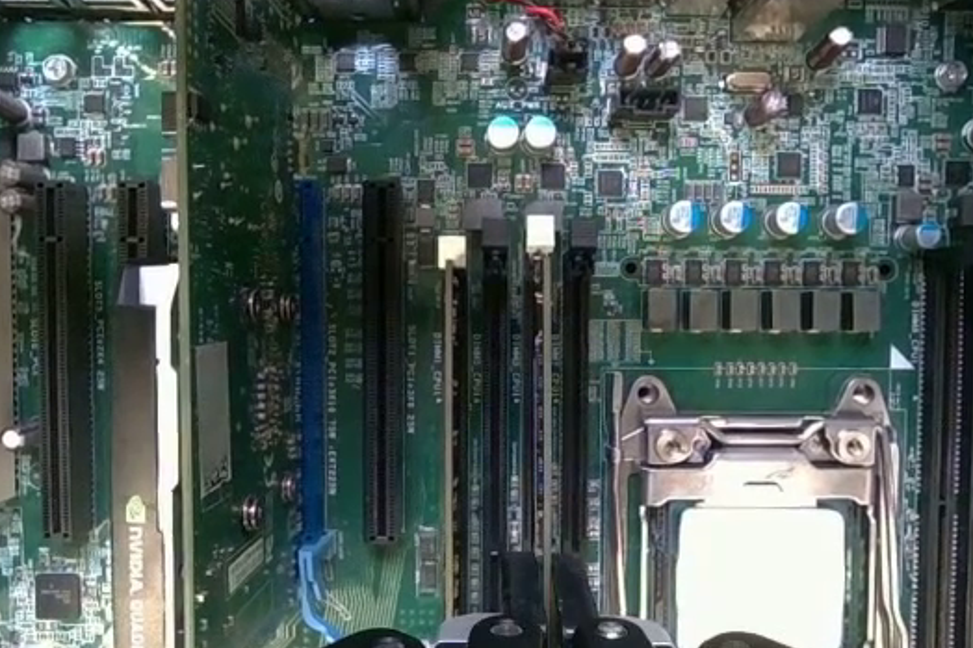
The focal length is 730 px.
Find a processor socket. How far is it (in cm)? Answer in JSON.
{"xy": [756, 578], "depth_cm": 18.4}
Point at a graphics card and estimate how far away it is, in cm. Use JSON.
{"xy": [147, 513], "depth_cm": 12.0}
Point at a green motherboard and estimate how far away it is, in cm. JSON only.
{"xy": [788, 140], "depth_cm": 18.7}
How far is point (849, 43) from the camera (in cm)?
18.6
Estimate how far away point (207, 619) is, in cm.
12.5
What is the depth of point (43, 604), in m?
0.19
